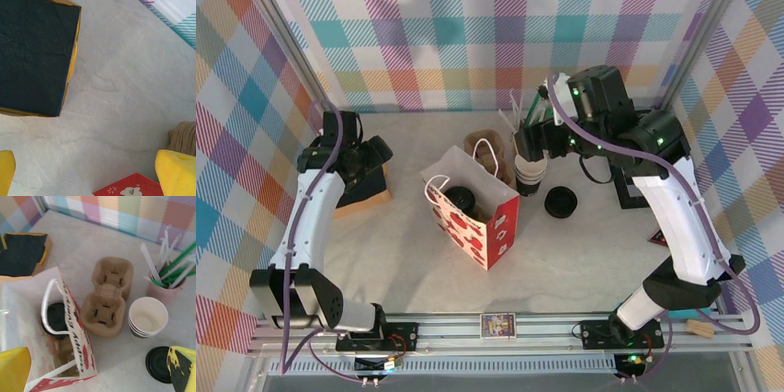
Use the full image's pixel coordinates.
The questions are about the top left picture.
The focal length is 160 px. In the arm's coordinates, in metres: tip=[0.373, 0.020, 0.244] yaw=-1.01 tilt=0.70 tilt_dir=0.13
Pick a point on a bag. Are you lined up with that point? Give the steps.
Bag: at (131, 188)
Spot straight below the gripper: (45, 136)
Offset right in the picture ≈ 0.151 m
Offset up in the picture ≈ -0.095 m
Picture right, in the arm's axes = (cos(yaw), sin(yaw)) = (cos(-1.01), sin(-1.01)) = (0.532, -0.847)
Picture up, in the arm's axes = (-sin(yaw), cos(yaw)) = (0.847, 0.532)
Move = offset right · picture right + offset up · picture up = 0.151 · (0.532, -0.847) + (-0.095) · (0.847, 0.532) = (0.000, -0.178) m
Goal = tip + move = (0.373, 0.020) + (0.000, -0.178) = (0.373, -0.158) m
Length of the move = √(0.000² + (-0.178)²) = 0.178 m
Lined up (within 0.02 m)? 0.178 ≥ 0.02, so no
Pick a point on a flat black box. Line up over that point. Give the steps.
Flat black box: at (12, 53)
Spot straight below the gripper: (45, 136)
Offset right in the picture ≈ -0.061 m
Offset up in the picture ≈ 0.138 m
Picture right, in the arm's axes = (cos(yaw), sin(yaw)) = (cos(-1.01), sin(-1.01)) = (0.532, -0.847)
Picture up, in the arm's axes = (-sin(yaw), cos(yaw)) = (0.847, 0.532)
Move = offset right · picture right + offset up · picture up = -0.061 · (0.532, -0.847) + 0.138 · (0.847, 0.532) = (0.084, 0.125) m
Goal = tip + move = (0.373, 0.020) + (0.084, 0.125) = (0.457, 0.145) m
Length of the move = √(0.084² + 0.125²) = 0.151 m
Lined up to begin with (within 0.02 m)? 0.151 ≥ 0.02, so no
